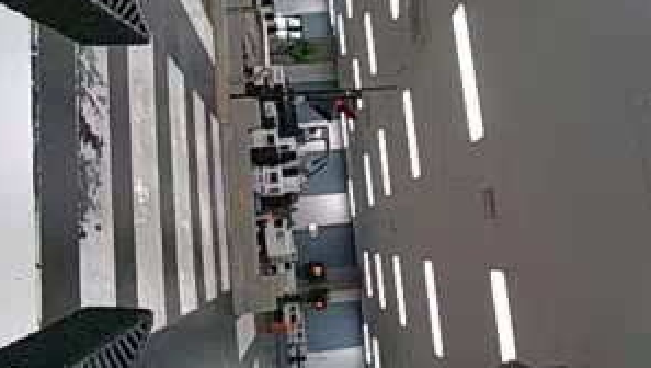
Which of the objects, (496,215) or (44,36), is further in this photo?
(496,215)

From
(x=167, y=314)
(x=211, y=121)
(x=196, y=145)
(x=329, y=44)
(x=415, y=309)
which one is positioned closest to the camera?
(x=167, y=314)

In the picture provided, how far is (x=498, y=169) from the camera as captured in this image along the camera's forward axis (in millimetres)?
3941

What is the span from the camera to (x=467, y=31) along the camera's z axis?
14.149ft

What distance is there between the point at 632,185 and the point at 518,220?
4.401 feet

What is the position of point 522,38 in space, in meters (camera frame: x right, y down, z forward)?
(1.379, -1.022, 3.295)

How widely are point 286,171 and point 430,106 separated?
4.898 meters

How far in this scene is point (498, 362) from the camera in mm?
4331

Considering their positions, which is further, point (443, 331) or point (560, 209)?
point (443, 331)

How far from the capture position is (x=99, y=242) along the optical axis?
8.183 ft

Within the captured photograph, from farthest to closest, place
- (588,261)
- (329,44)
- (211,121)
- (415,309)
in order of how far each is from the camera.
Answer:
1. (329,44)
2. (415,309)
3. (211,121)
4. (588,261)

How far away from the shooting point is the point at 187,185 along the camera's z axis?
4452mm

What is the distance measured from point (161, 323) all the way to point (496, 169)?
2874 millimetres

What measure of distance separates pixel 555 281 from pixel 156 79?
329.2 centimetres

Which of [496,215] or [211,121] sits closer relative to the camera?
[496,215]

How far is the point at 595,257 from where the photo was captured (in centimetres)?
270.7

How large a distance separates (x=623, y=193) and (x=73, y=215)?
8.879 ft

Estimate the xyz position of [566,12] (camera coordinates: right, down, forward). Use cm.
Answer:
(140.7, -100.6, 274.0)

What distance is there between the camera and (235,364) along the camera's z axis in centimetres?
610.2

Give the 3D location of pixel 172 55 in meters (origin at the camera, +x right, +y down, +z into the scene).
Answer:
(-1.398, -1.171, 4.303)

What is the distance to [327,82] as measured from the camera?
14.108 metres

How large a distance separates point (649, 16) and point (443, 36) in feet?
9.886

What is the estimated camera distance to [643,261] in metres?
2.312
